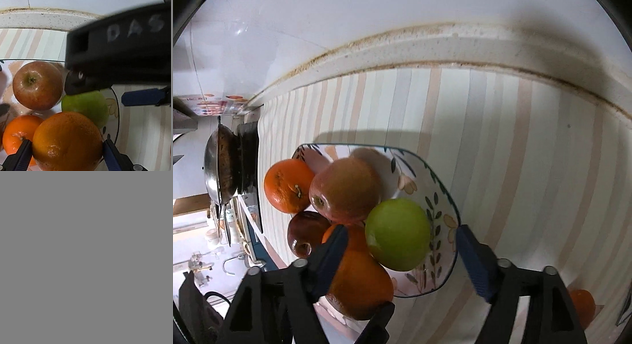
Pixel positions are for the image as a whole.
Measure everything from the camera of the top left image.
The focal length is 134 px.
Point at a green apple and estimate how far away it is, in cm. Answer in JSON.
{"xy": [87, 108], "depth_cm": 14.3}
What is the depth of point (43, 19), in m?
0.21
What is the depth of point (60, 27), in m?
0.22
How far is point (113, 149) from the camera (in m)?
0.09
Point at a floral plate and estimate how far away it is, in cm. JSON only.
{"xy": [117, 110], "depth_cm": 16.8}
